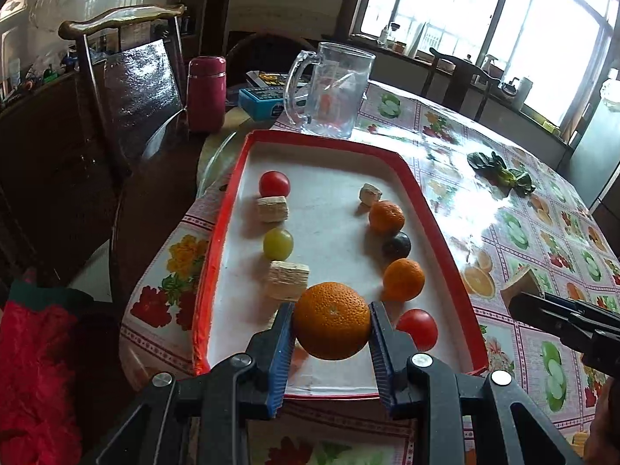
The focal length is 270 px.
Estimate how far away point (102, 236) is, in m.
0.891
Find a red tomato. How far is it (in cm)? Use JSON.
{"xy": [417, 323], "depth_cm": 18.0}
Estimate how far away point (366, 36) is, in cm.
133.8
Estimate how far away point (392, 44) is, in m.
1.334
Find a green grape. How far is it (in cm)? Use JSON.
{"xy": [277, 240], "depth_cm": 21.2}
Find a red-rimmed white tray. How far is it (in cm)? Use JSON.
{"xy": [327, 171], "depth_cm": 33.1}
